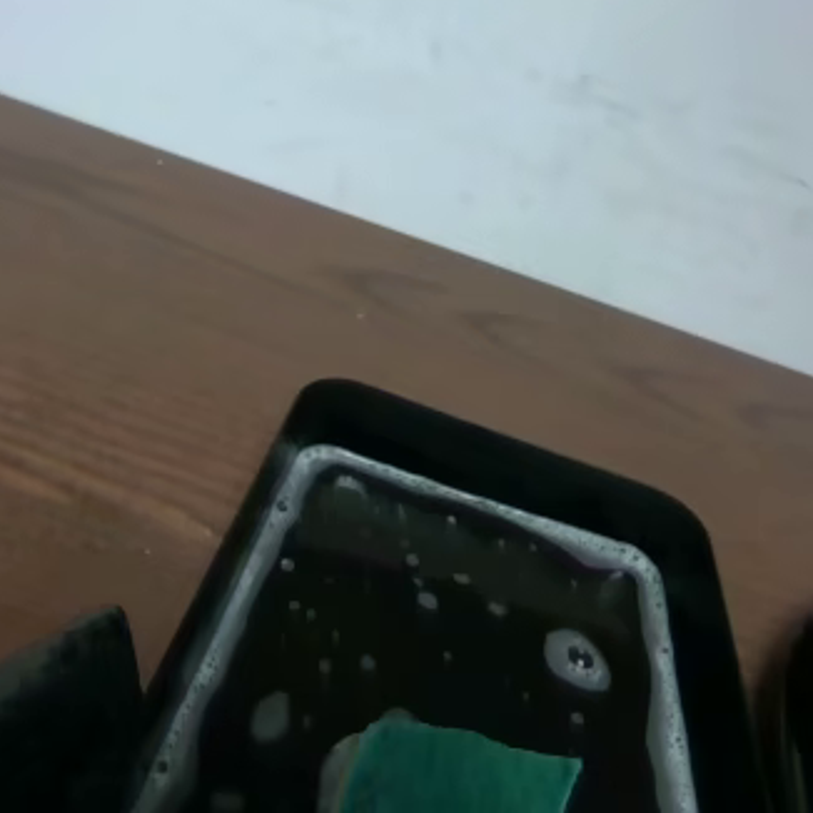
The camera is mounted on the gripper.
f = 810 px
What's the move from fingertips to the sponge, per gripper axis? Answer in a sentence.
The three-part move needed to put the fingertips on the sponge is 0.4 inches left, 5.0 inches down and 3.3 inches forward.
